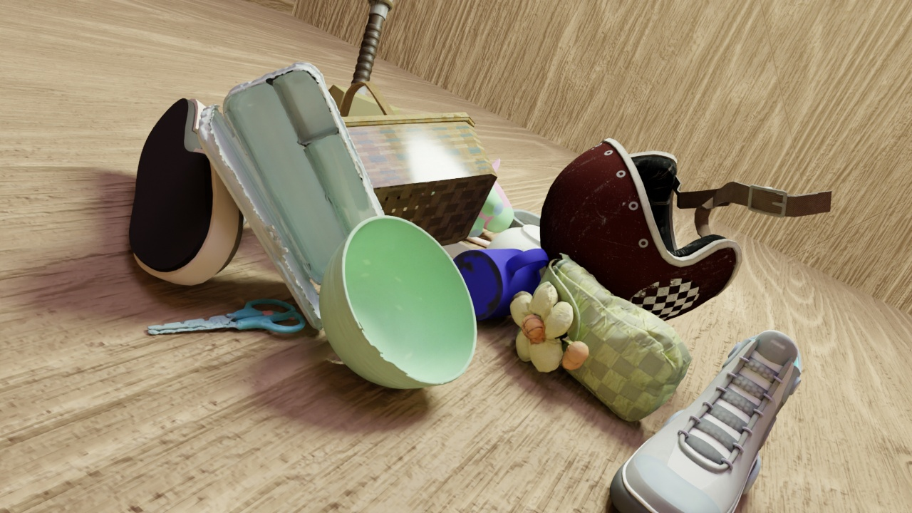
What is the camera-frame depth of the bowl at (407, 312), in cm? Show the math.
Edge pixels: (397, 217), (397, 389)
Actual size parallel to the image plane ≈ 14.6 cm
Size in pixels = 389 - 217 = 172 px
Focal length ≈ 650 px
Distance = focal length × actual size / size in pixels = 650 × 14.6 / 172 = 55.2 cm
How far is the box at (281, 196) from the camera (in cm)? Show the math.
Edge pixels: (198, 118), (321, 324)
Actual size parallel to the image plane ≈ 21.1 cm
Size in pixels = √((321 - 198)² + (324 - 118)²) = 240 px
Distance = focal length × actual size / size in pixels = 650 × 21.1 / 240 = 57.1 cm
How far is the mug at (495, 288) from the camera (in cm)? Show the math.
Edge pixels: (453, 260), (548, 260)
Actual size parallel to the image plane ≈ 10.9 cm
Size in pixels = 548 - 453 = 95 px
Distance = focal length × actual size / size in pixels = 650 × 10.9 / 95 = 74.6 cm
